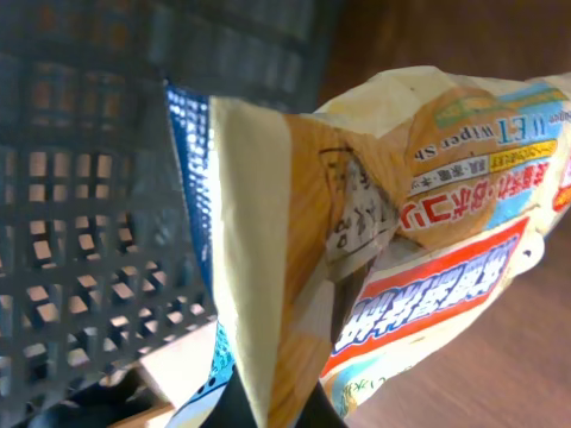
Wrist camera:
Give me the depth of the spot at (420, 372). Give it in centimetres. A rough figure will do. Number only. 28
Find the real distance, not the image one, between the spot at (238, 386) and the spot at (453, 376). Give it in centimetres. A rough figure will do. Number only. 25
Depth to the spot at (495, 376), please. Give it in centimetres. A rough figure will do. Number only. 25
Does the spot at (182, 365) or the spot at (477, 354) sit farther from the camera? spot at (182, 365)
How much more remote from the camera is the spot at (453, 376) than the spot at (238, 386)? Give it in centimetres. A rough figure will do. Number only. 20
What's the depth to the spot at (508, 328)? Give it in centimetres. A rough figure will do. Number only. 24
